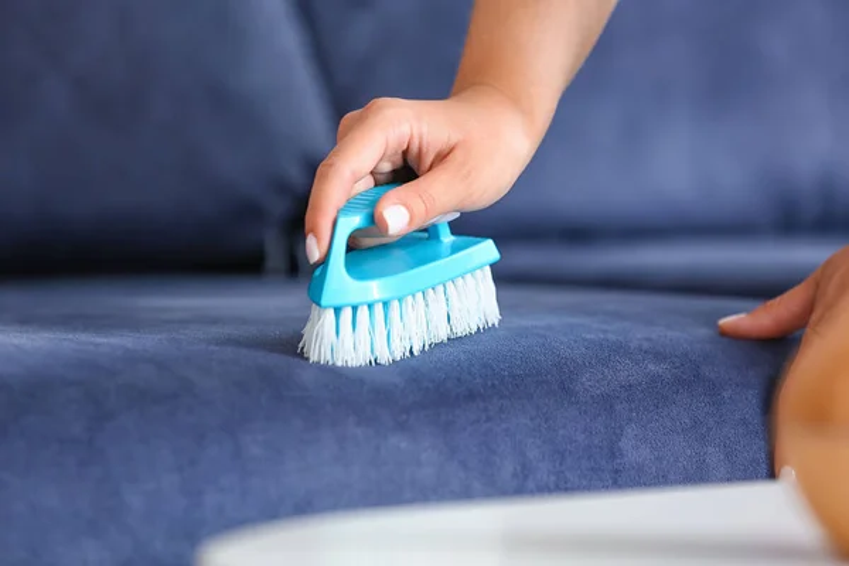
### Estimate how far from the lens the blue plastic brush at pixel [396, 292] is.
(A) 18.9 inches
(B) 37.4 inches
B

